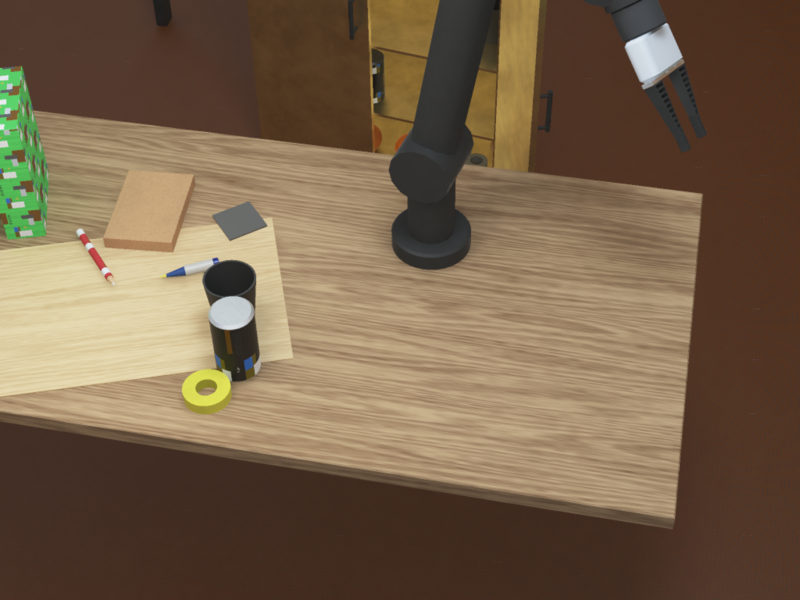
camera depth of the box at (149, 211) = 2.3 meters
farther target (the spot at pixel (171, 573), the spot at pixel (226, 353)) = The spot at pixel (171, 573)
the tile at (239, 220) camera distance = 2.3 meters
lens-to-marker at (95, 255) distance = 2.2 meters
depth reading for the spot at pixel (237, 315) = 2.0 meters
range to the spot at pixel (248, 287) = 2.1 meters
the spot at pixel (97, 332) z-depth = 2.1 meters
